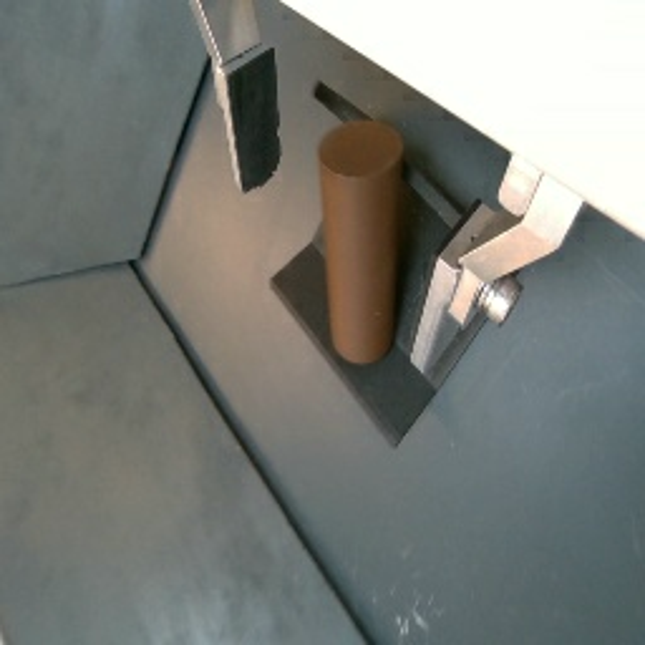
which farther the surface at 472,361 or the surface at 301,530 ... surface at 301,530
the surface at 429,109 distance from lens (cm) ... 24.8
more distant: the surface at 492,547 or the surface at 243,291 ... surface at 243,291
